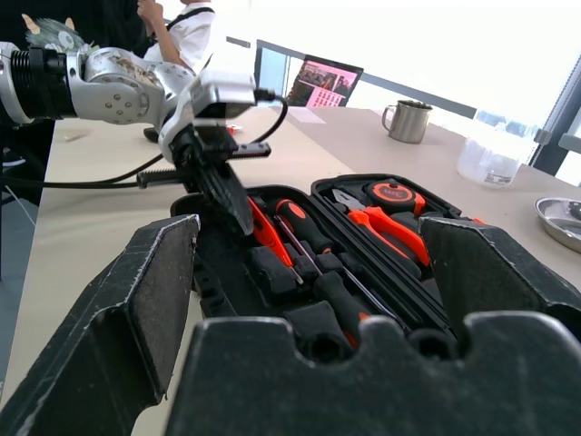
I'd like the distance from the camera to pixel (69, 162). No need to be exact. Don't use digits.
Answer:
forty-two centimetres
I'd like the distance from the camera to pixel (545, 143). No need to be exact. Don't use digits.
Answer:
eighty-one centimetres
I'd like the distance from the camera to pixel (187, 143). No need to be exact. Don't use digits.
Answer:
twenty-nine centimetres
